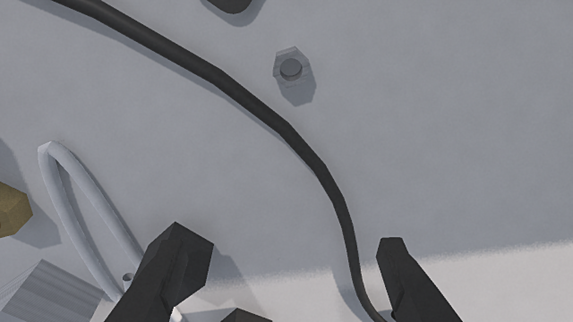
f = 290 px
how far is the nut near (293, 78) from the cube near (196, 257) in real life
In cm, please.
~11 centimeters
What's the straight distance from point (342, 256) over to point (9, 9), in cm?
~19 centimeters
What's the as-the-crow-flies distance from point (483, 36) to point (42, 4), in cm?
~16 centimeters
